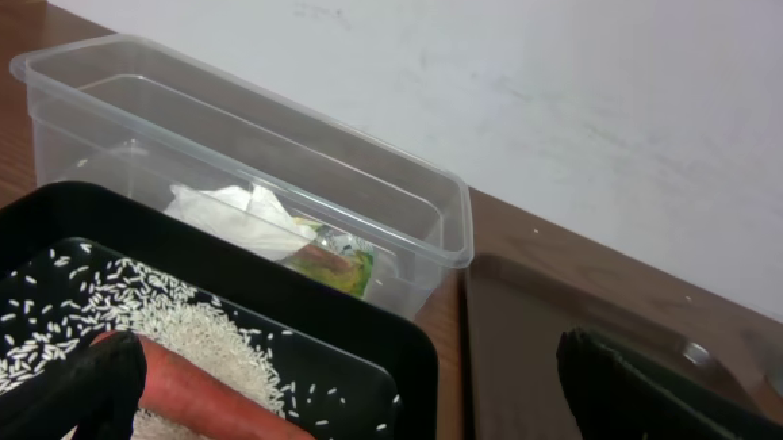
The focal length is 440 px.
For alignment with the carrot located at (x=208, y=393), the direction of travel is left.
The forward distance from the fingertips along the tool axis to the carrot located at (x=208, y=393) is 8 cm.
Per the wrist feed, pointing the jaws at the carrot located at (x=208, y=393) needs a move down.
